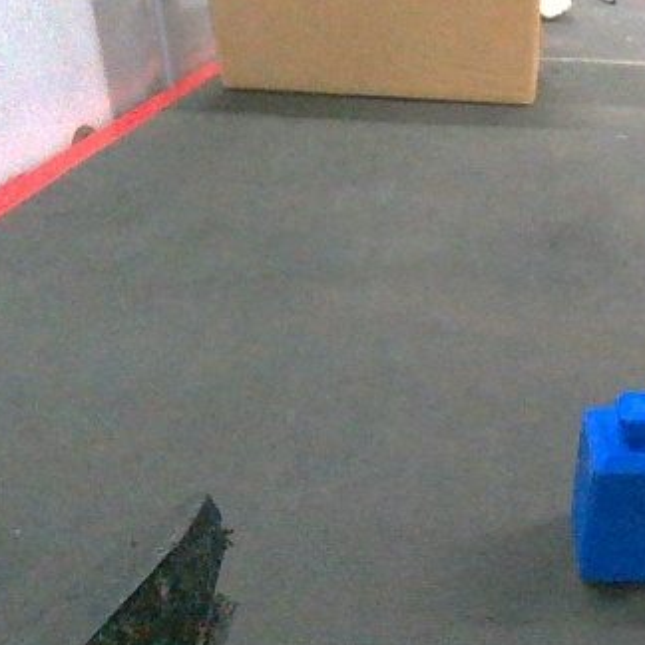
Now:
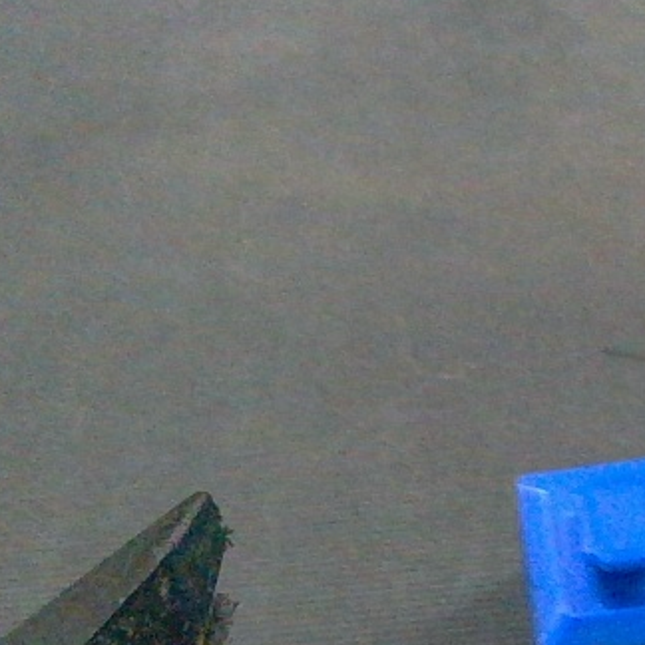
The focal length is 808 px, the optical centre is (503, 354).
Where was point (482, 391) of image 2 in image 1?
[549, 428]
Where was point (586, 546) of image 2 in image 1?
[619, 424]
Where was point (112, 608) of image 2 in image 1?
on the gripper
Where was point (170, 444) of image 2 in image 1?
[350, 433]
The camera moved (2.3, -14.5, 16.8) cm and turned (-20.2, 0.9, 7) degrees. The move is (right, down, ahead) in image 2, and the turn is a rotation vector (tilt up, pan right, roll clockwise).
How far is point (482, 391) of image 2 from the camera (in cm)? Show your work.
Match in image 1: (549, 428)
Lens distortion: small
With the camera's turn undone = (549, 428) rotated by (20.2, -0.9, -7) degrees = (528, 133)
Shift in y = 133 - 391 = -258 px
Pixels from centre = 133 - 354 = -221 px
Depth = (focal length * move down - pixels from centre * move ahead) / shift = (808 * (-14.5) - (-221) * 16.8) / (-258) = (-11716 - (-3712.8)) / (-258) = -8003.2 / (-258) = 31.0 cm
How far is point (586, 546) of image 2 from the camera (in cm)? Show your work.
Match in image 1: (619, 424)
Lens distortion: small
With the camera's turn undone = (619, 424) rotated by (20.2, -0.9, -7) degrees = (600, 120)
Shift in y = 120 - 546 = -426 px
Pixels from centre = 120 - 354 = -234 px
Depth = (focal length * move down - pixels from centre * move ahead) / shift = (808 * (-14.5) - (-234) * 16.8) / (-426) = (-11716 - (-3931.2)) / (-426) = -7784.8 / (-426) = 18.3 cm
